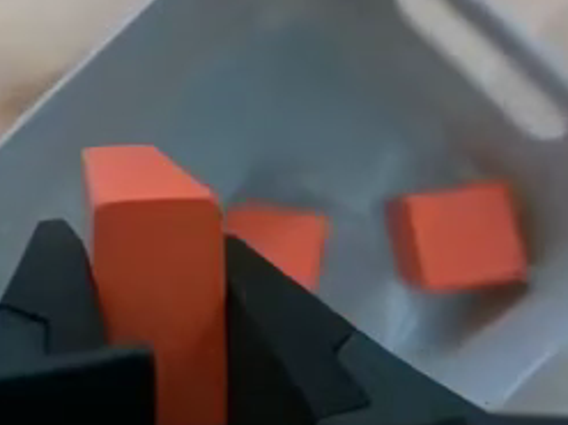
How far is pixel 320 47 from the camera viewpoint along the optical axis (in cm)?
26.4

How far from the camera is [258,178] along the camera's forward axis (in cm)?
26.2

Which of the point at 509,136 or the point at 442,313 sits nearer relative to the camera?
the point at 509,136

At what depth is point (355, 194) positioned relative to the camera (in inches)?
10.45

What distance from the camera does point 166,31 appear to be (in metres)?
0.212

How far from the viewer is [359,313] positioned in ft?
0.867

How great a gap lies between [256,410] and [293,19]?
20.0 cm

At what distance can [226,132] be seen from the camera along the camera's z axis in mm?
261

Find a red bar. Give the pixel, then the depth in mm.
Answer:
(152, 276), 85 mm

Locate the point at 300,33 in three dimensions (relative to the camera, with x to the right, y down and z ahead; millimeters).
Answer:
(5, -63, 262)

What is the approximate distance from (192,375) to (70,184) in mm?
175

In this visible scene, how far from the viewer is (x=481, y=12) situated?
19.5cm

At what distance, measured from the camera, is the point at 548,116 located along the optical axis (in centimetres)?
21.3

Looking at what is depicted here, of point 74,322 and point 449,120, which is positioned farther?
point 449,120

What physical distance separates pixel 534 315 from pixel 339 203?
0.068m

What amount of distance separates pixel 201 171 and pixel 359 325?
0.244ft

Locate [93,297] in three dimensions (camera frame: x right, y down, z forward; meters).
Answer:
(-0.020, 0.009, 0.077)

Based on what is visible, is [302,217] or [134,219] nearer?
[134,219]
